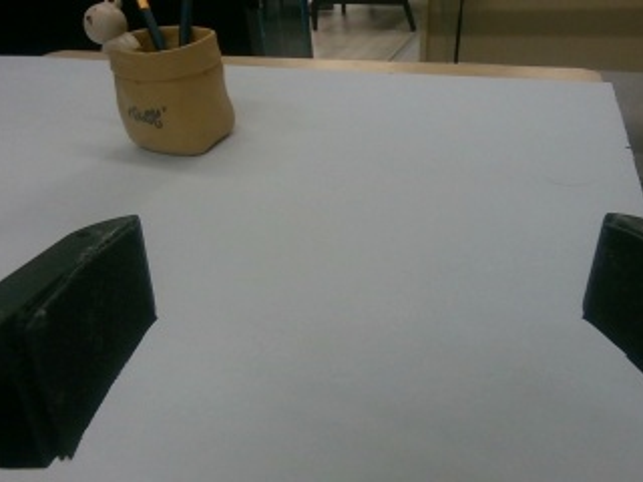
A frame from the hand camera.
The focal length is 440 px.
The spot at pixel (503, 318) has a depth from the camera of 18.0 cm.
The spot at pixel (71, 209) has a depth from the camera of 29.2 cm.
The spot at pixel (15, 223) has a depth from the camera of 28.6 cm.
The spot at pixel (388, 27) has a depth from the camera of 326.4 cm.
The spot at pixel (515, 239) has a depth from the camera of 21.8 cm.
